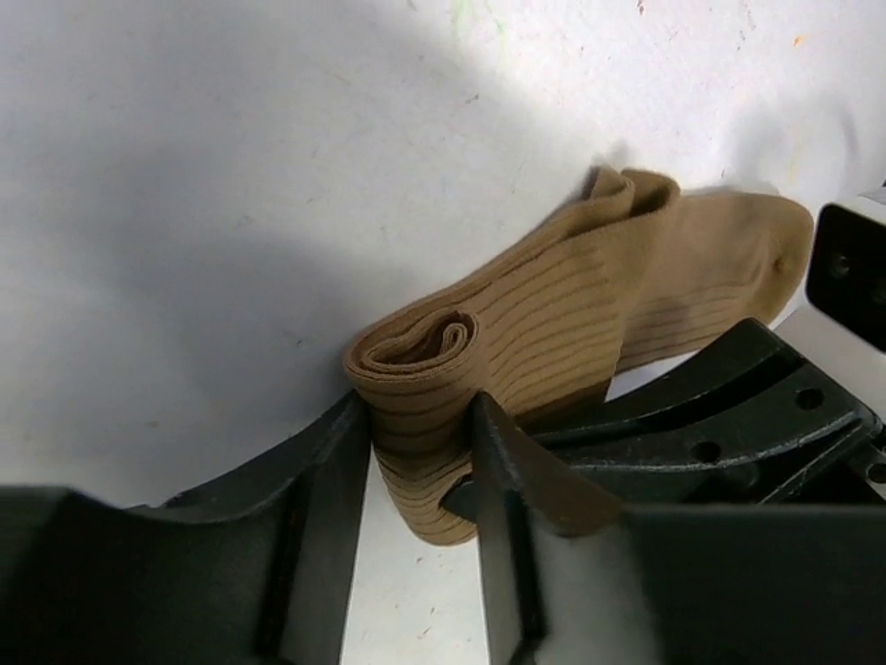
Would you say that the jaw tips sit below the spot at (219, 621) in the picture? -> No.
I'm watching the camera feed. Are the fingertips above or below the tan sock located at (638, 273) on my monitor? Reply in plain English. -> In the photo, the fingertips are below the tan sock located at (638, 273).
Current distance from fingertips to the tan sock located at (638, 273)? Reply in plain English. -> 91 millimetres in a straight line.
